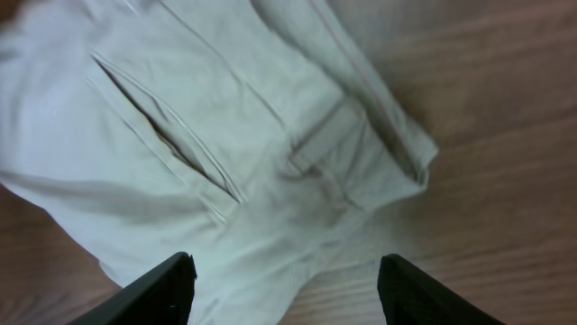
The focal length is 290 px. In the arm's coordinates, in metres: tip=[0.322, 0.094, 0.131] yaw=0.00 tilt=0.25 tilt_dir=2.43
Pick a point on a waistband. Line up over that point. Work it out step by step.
Waistband: pixel (331, 137)
Spot straight below the gripper: (321, 159)
Gap right in the image ≈ 0.006 m
Gap up in the image ≈ 0.017 m
Image right, in the arm's axes = (cos(yaw), sin(yaw)) = (cos(0.00), sin(0.00)) = (1.000, 0.000)
Image up, in the arm's axes = (-sin(yaw), cos(yaw)) = (0.000, 1.000)
Move = gap right * image right + gap up * image up = 0.006 * (1.000, 0.000) + 0.017 * (0.000, 1.000) = (0.006, 0.017) m
Goal = tip + move = (0.322, 0.094) + (0.006, 0.017) = (0.328, 0.111) m
Distance to move = sqrt(0.006^2 + 0.017^2) = 0.018 m
Lined up before the move (within 0.02 m)? 0.018 < 0.02, so yes
